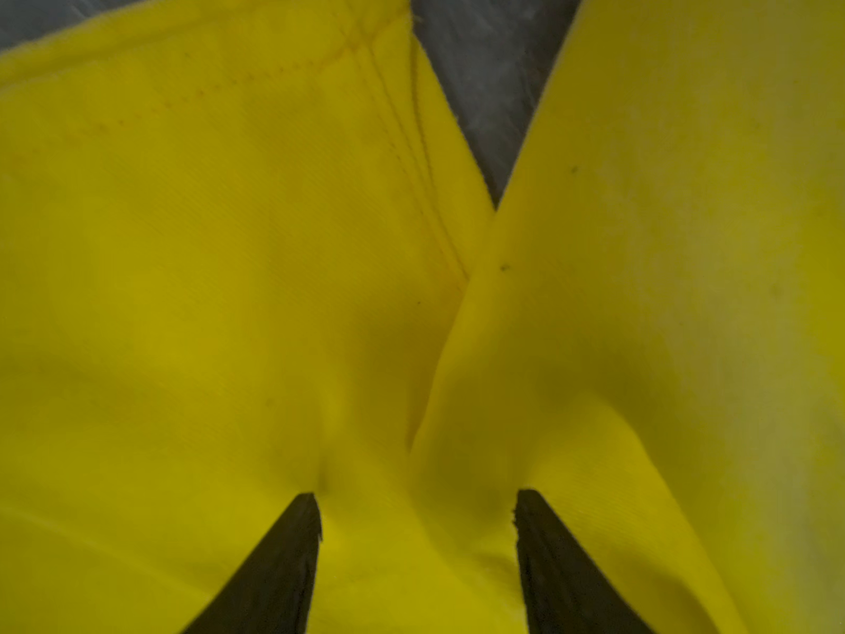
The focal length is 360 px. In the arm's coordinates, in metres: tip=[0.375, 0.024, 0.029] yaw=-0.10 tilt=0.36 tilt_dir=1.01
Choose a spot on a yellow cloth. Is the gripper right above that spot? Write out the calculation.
Yellow cloth: at (226, 305)
Spot straight below the gripper: (402, 485)
Gap right in the picture ≈ -0.045 m
Gap up in the picture ≈ 0.053 m
Picture right, in the arm's axes = (cos(yaw), sin(yaw)) = (cos(-0.10), sin(-0.10)) = (0.995, -0.100)
Picture up, in the arm's axes = (-sin(yaw), cos(yaw)) = (0.100, 0.995)
Move = gap right · picture right + gap up · picture up = -0.045 · (0.995, -0.100) + 0.053 · (0.100, 0.995) = (-0.039, 0.057) m
Goal = tip + move = (0.375, 0.024) + (-0.039, 0.057) = (0.336, 0.081) m
Length of the move = √((-0.039)² + 0.057²) = 0.069 m
Lined up (within 0.02 m)? 0.069 ≥ 0.02, so no
